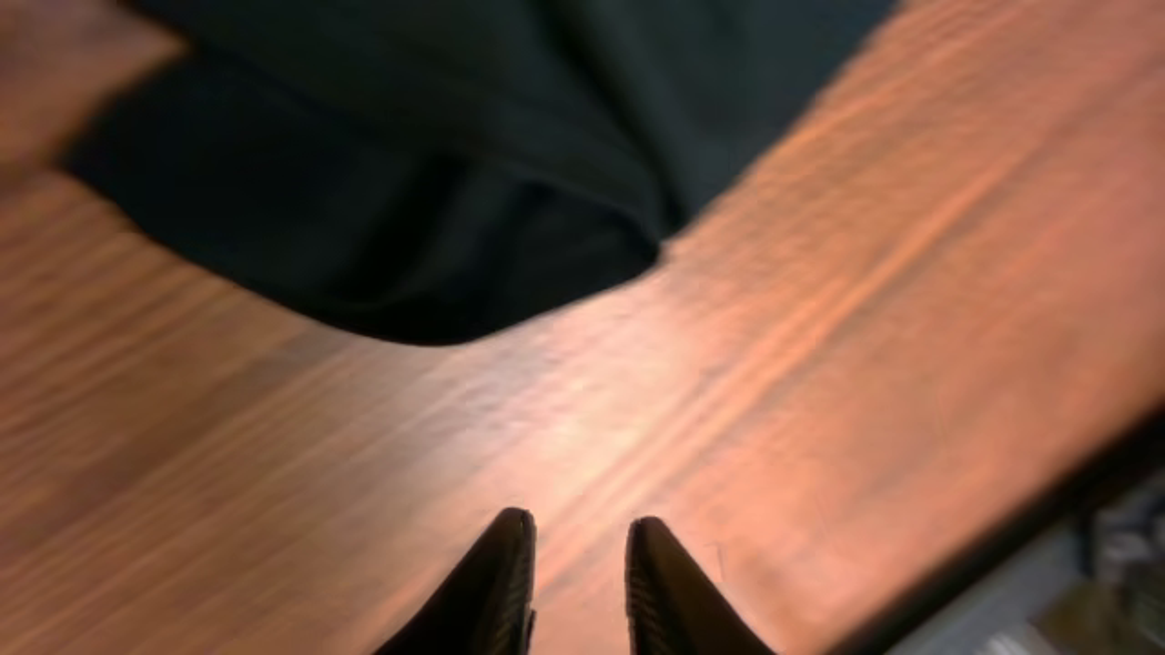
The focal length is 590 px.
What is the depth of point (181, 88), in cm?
12.1
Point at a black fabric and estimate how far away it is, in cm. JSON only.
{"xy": [430, 162], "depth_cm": 14.2}
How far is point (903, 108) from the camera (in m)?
0.186
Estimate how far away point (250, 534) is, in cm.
16.9
